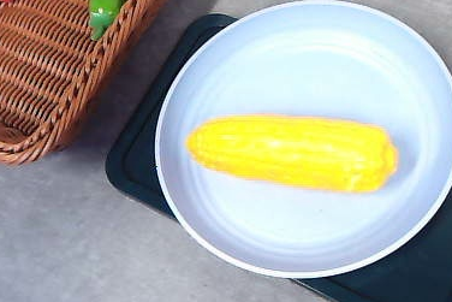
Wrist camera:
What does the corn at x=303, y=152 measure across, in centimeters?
About 4.2 centimeters
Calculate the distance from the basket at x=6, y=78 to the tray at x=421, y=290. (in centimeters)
About 35.7 centimeters
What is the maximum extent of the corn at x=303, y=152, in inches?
About 5.3 inches
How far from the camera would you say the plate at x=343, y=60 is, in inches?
About 15.3 inches
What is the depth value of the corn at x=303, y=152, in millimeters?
About 328 millimeters
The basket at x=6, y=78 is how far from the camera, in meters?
About 0.448 meters
